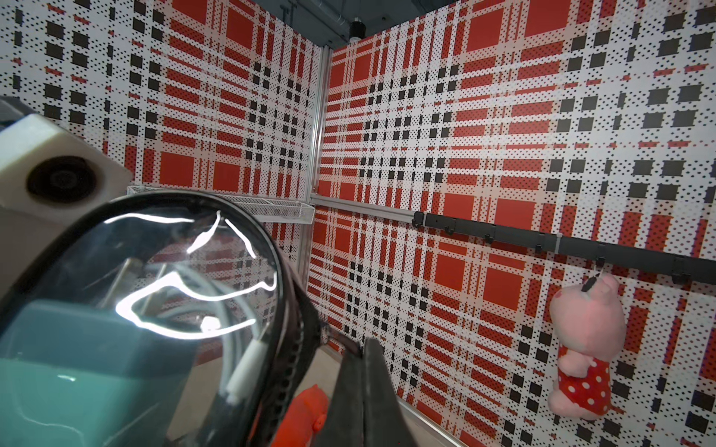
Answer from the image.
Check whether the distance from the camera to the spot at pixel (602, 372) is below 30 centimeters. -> No.
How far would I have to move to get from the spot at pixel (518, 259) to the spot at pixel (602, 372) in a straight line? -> 20.0 centimeters.
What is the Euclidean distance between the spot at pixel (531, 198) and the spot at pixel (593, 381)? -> 28.8 centimeters.
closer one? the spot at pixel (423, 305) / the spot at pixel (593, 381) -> The spot at pixel (593, 381).
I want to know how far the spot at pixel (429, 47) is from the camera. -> 63.2 centimeters.
